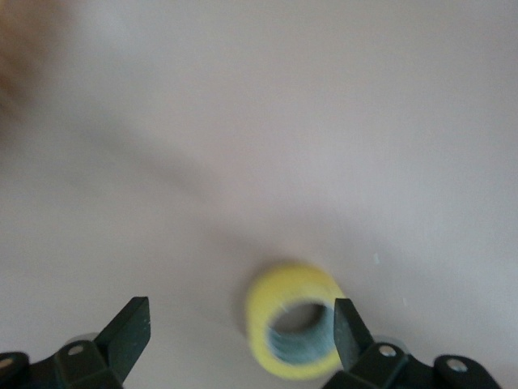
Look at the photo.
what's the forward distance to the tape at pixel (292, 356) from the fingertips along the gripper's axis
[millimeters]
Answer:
Around 140 mm
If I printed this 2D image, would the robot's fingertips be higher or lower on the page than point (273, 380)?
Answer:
Higher
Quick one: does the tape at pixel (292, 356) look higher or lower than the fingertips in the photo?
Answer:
Lower
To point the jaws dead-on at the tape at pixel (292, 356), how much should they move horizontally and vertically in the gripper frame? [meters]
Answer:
0.041 m to the right and 0.109 m down
